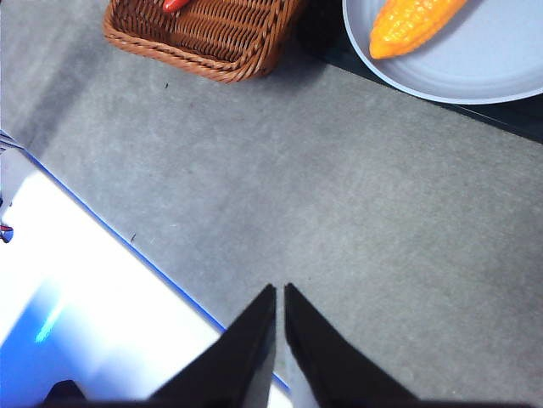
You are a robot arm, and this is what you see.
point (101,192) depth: 40.1 cm.
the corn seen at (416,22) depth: 25.4 cm.
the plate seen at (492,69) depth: 25.9 cm.
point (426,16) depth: 25.2 cm.
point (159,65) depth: 40.6 cm.
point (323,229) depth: 29.2 cm.
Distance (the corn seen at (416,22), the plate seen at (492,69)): 6.1 cm.
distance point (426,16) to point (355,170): 11.2 cm.
